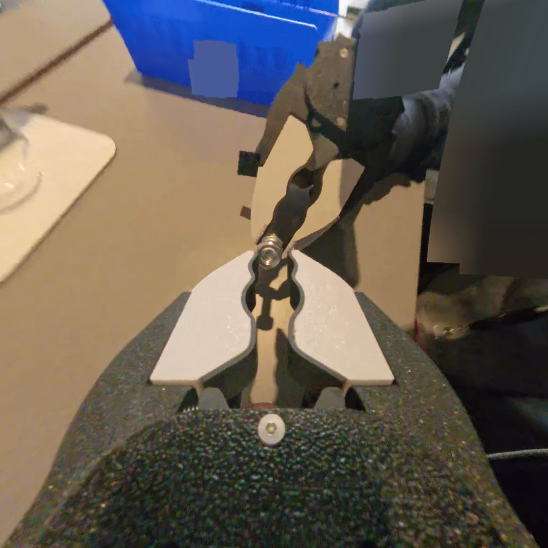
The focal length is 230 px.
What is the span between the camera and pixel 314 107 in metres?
0.157

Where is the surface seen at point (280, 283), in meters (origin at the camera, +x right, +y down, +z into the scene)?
(0.006, 0.010, 0.243)

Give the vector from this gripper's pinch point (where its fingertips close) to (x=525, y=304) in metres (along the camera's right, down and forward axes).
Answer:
(0.221, 0.038, 0.059)

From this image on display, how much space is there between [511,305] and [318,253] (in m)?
0.185

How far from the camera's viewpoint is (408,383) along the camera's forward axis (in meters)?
0.062

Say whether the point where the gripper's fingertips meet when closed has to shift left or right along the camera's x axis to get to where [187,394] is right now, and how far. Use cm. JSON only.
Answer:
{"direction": "left", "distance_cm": 2.2}

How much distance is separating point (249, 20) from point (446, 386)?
0.389m

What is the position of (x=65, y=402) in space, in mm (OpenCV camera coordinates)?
(-168, 103, 185)

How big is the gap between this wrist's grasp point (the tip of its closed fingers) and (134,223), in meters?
0.197

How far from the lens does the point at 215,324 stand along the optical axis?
0.257ft

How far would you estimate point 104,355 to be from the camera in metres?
0.201

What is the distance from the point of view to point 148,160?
294 mm

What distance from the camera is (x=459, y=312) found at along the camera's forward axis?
265mm

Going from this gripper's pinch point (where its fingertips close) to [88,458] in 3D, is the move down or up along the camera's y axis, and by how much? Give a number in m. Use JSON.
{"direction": "down", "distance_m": 0.050}

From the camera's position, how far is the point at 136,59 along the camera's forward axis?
342mm

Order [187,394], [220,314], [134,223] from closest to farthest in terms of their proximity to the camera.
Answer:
[187,394], [220,314], [134,223]

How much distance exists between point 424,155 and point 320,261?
193 millimetres

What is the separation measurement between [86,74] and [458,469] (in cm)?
56.4

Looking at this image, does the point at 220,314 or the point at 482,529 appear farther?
the point at 220,314

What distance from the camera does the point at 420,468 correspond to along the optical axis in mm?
44

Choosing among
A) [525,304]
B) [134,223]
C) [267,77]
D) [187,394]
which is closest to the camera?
[187,394]

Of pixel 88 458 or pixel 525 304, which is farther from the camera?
pixel 525 304

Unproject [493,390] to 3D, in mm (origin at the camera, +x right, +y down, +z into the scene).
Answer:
(192, 102, 201)

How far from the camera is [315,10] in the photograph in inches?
15.10

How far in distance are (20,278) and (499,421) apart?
450 millimetres

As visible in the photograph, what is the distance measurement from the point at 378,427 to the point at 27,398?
0.266 meters

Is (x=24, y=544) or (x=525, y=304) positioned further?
(x=525, y=304)
